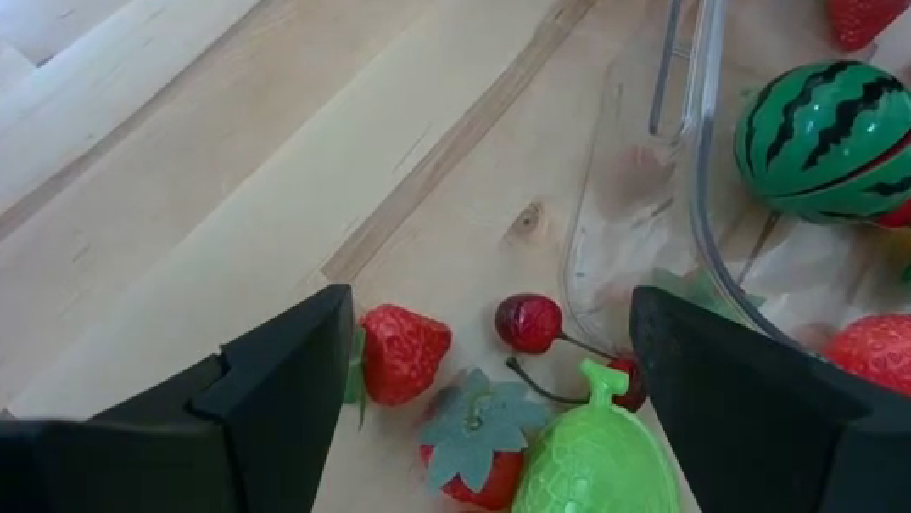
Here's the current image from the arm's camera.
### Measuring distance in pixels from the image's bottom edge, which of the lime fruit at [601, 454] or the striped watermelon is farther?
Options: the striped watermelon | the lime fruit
the striped watermelon

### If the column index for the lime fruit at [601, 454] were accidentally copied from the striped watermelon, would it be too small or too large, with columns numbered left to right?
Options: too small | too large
too large

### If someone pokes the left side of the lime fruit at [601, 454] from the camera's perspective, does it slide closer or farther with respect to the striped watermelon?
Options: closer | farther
closer

